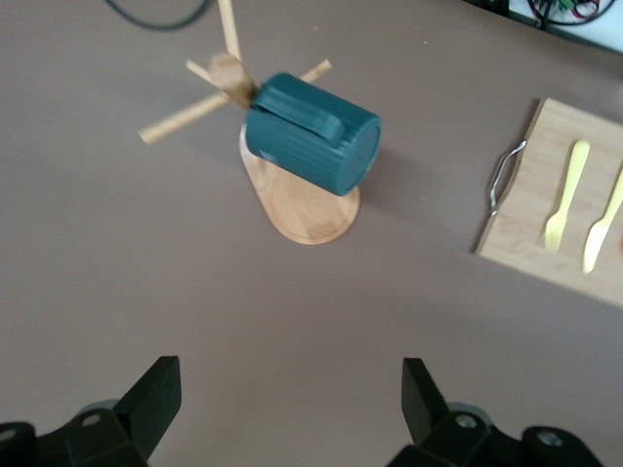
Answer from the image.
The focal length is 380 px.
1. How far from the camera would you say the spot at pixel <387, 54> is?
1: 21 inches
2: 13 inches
1
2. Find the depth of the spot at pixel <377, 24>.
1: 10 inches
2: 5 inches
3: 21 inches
3
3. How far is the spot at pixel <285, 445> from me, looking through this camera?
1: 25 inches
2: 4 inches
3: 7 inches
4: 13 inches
1
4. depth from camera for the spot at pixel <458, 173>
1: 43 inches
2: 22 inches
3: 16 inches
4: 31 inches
2
